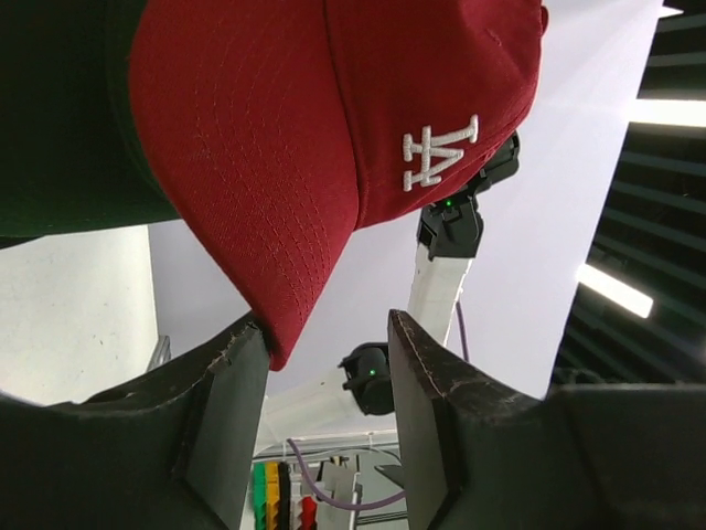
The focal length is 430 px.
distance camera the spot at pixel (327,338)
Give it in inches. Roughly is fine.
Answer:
Maybe 37in.
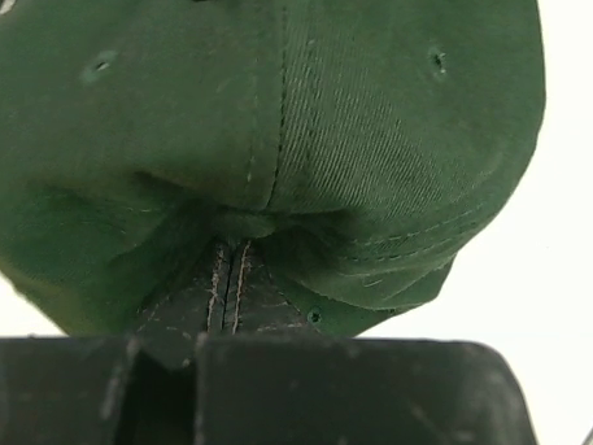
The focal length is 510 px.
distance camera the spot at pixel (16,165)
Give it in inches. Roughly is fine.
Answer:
Maybe 4in.
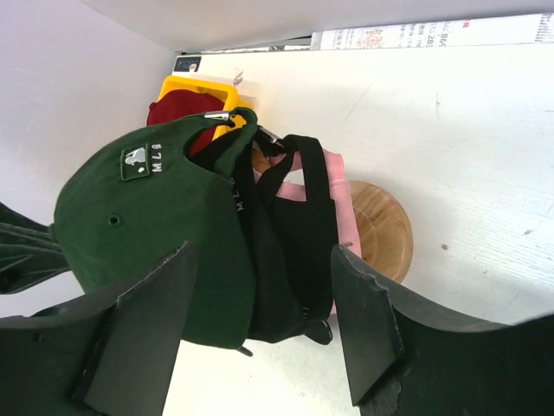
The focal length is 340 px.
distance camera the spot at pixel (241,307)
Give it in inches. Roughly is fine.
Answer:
Maybe 8in.
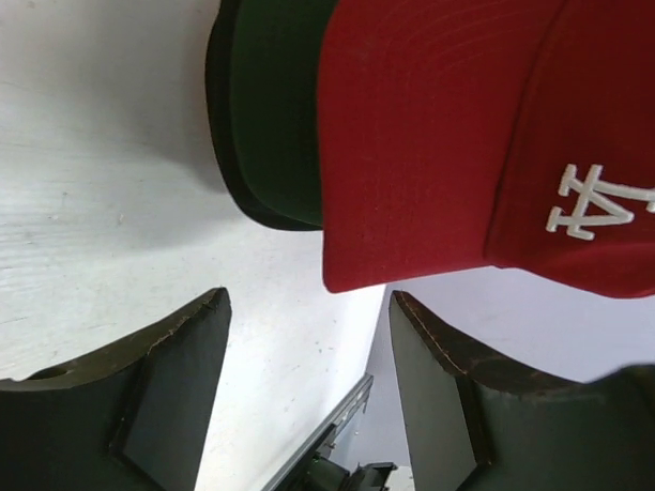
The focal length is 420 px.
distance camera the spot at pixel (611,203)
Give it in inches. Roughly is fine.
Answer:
Maybe 6in.
